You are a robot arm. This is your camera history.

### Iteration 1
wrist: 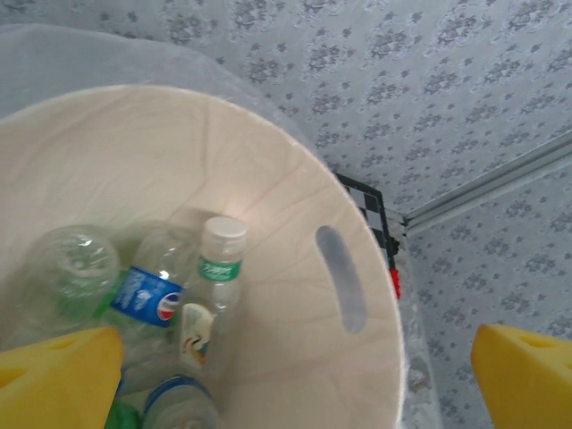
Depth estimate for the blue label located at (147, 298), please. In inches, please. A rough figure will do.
12

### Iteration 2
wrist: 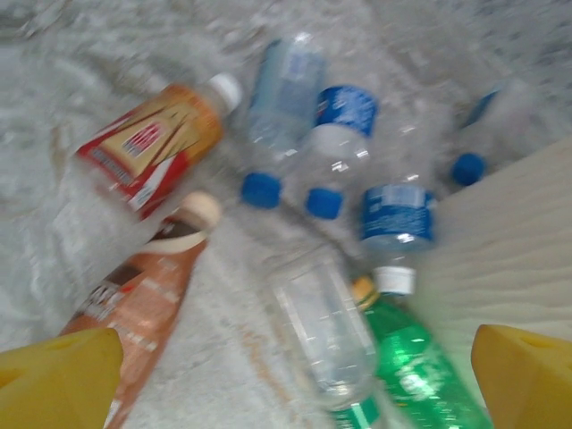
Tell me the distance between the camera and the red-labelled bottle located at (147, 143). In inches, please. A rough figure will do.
9

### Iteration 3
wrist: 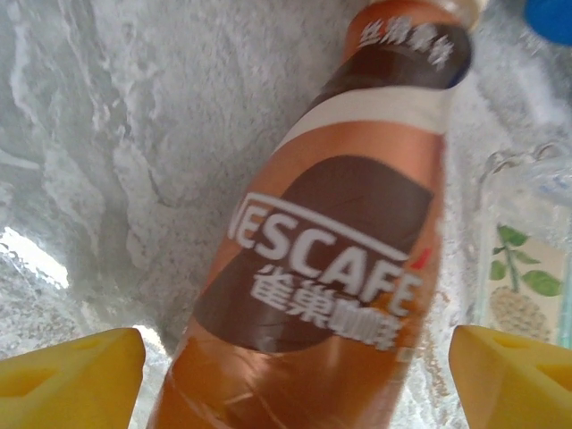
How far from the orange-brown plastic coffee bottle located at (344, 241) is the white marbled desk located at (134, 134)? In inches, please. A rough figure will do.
3
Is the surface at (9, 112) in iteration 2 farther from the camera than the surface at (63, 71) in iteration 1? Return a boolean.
true

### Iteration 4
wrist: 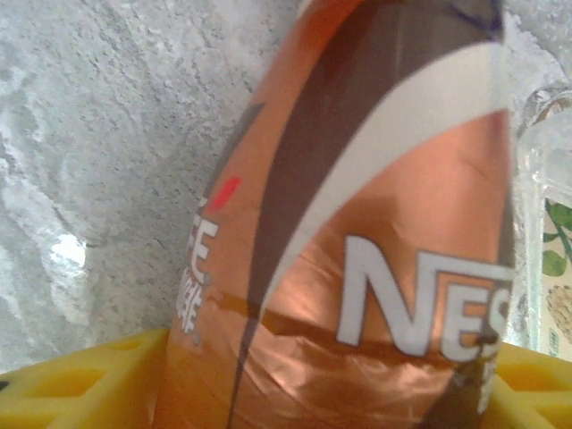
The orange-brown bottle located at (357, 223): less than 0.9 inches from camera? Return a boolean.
false
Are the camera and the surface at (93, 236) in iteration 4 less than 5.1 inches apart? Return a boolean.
true
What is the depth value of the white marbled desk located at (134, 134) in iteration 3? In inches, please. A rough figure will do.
4
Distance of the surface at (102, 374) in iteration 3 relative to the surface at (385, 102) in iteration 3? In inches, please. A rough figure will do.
3
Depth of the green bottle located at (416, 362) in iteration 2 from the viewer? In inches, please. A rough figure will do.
10
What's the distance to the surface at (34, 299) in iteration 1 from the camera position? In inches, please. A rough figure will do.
11
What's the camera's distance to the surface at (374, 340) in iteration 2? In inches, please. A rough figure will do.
11
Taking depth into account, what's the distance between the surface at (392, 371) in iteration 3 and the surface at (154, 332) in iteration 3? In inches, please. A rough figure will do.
3
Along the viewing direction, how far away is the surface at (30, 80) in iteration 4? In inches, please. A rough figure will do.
3
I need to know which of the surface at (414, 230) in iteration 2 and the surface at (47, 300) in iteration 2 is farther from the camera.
surface at (414, 230) in iteration 2
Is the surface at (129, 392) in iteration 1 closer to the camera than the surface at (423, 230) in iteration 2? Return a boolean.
false
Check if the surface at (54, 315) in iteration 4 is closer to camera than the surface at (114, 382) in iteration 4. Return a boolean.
false
